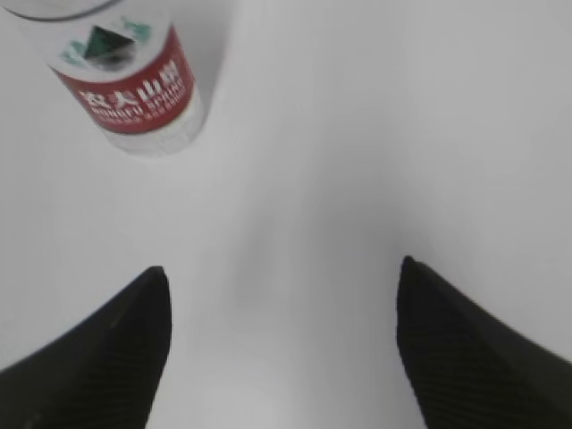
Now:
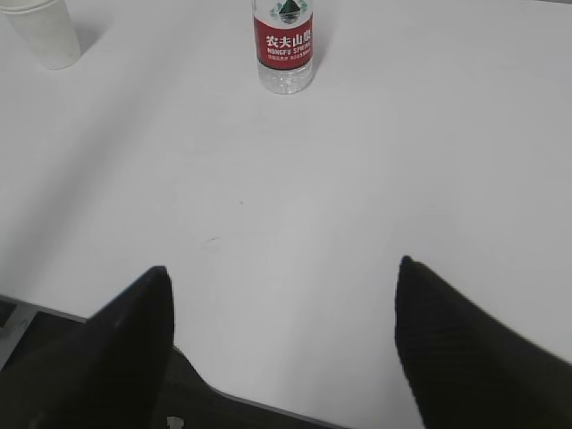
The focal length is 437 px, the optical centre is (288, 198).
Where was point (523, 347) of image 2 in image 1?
on the gripper
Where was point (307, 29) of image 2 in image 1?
[164, 64]
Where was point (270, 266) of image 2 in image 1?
out of view
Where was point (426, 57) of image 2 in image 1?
[401, 37]
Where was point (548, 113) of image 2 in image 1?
out of view
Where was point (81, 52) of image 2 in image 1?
out of view
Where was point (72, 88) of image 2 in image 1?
out of view
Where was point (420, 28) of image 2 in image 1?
out of view
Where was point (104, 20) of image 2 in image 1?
out of view
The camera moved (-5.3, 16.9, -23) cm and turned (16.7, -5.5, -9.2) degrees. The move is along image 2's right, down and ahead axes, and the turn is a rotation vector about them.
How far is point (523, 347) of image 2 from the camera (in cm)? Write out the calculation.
Match in image 1: it moves with the camera, so can't triangulate
Depth by eye ≈ 7.8 cm
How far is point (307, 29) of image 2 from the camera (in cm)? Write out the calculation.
Match in image 1: (164, 64)
Lens distortion: small
Corrected for the turn = (164, 64) rotated by (-16.7, 5.5, 9.2) degrees = (225, 183)
Shift in y = 183 − 29 = 154 px
Pixels from centre = 183 − 198 = -15 px
Depth = (focal length × move down − pixels from centre × move ahead) ÷ shift = (437 × 16.9 − (-15) × (-23)) ÷ 154 = (7385.3 − 345) ÷ 154 = 7040.3 ÷ 154 = 45.7 cm
